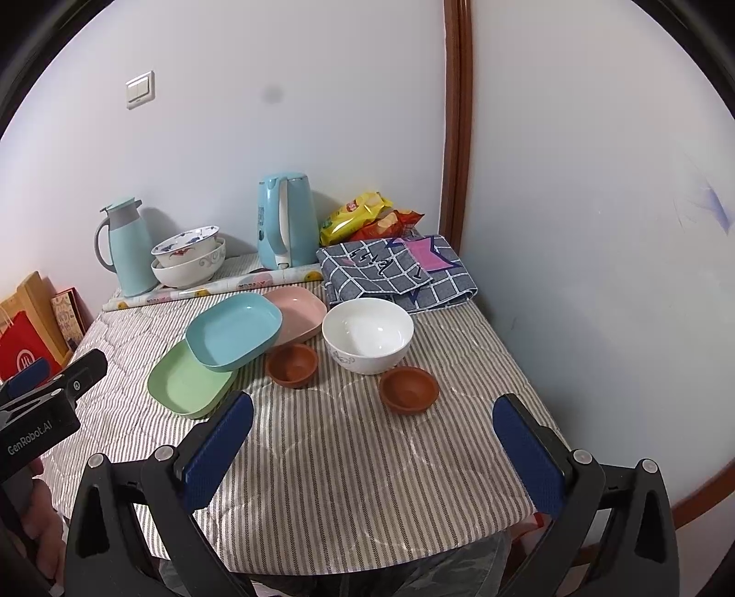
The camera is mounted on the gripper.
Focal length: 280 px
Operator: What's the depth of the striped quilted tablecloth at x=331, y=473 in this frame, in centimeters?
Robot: 26.9 centimeters
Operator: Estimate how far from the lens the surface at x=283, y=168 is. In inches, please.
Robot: 23.5 inches
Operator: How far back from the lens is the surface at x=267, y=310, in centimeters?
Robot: 40.4 centimeters
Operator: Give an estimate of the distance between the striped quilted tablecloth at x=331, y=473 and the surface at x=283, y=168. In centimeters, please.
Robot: 64.2 centimeters
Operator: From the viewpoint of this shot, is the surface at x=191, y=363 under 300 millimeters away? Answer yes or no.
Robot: no
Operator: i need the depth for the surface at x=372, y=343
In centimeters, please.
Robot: 40.9 centimeters
